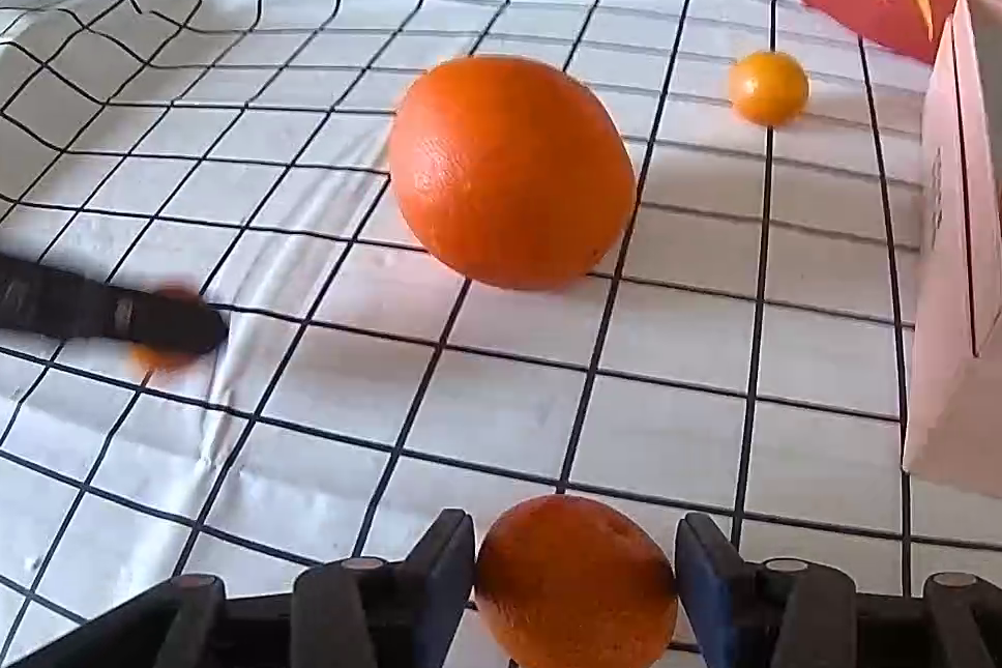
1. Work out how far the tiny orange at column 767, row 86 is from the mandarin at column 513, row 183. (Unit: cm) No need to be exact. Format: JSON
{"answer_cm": 14}
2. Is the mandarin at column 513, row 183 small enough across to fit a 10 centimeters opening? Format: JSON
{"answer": true}
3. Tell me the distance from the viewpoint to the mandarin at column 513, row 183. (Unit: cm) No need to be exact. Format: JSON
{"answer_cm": 21}
